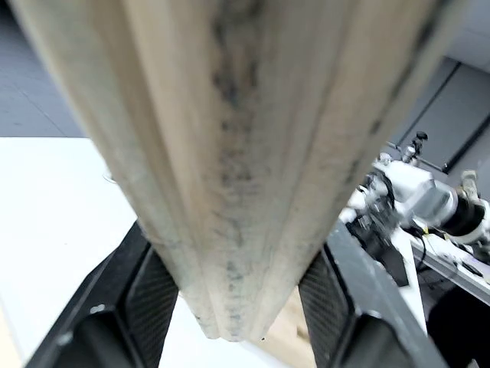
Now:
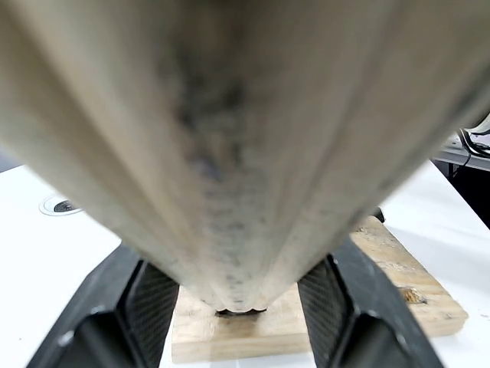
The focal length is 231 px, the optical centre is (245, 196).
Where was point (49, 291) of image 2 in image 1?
[93, 228]
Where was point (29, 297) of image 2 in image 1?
[80, 226]
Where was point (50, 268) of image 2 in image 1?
[98, 215]
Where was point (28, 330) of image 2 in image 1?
[74, 244]
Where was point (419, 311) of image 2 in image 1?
hidden
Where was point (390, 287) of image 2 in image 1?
on the gripper
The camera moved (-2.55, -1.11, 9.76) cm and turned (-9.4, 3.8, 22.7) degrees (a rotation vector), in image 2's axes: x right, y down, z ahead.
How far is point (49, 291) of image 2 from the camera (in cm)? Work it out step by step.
Same point in image 1: (93, 228)
Lens distortion: small
Corrected for the turn = (93, 228) rotated by (9.4, -3.8, -22.7) degrees = (93, 251)
Shift in x = 93 − 49 = 44 px
Pixels from centre = 93 − 245 = -152 px
Depth = (focal length × move right − pixels from centre × move ahead) / shift = (231 × (-2.55) − (-152) × 9.76) / 44 = (-589.05 − (-1483.52)) / 44 = 894.47 / 44 = 20.3 cm
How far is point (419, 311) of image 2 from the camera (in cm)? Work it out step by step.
Same point in image 1: hidden, so can't triangulate
Depth by eye ≈ 17.7 cm
